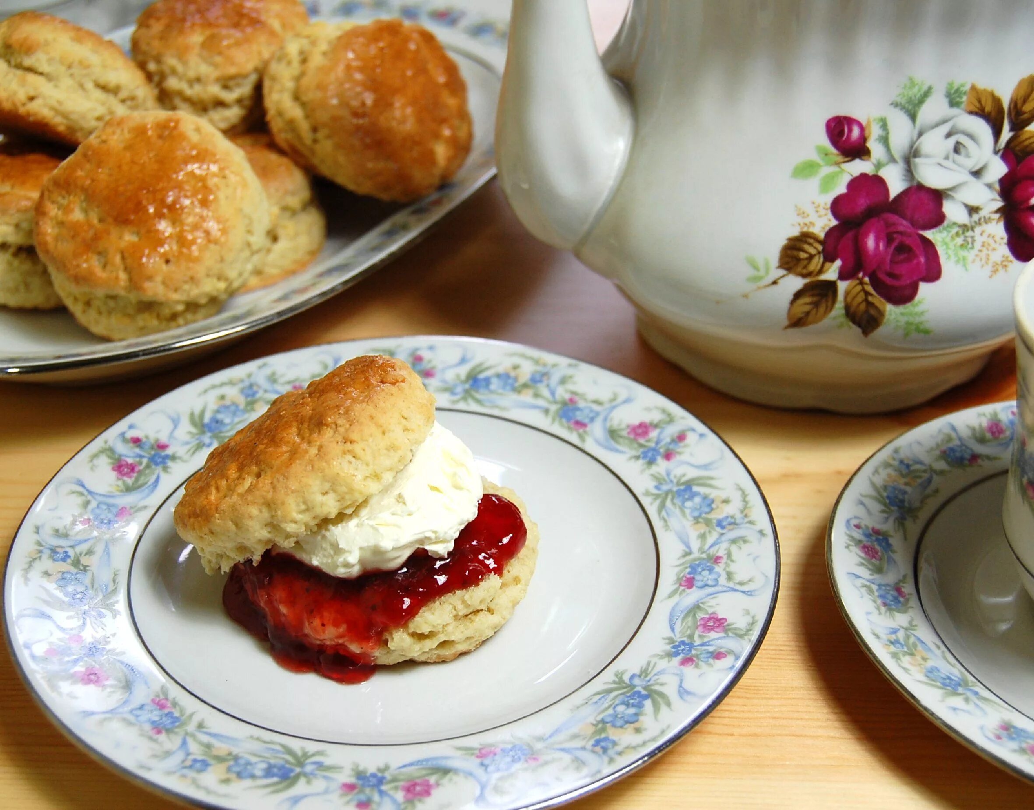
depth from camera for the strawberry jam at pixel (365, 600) about 12.4 inches
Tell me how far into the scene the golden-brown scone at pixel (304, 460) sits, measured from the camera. about 12.0 inches
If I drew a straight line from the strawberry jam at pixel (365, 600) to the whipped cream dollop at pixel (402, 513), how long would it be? about 0.8 inches
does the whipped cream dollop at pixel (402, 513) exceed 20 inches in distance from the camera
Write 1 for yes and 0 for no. 0
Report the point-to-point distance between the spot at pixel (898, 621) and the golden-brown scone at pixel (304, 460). about 4.8 inches
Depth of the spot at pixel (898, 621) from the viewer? about 12.3 inches
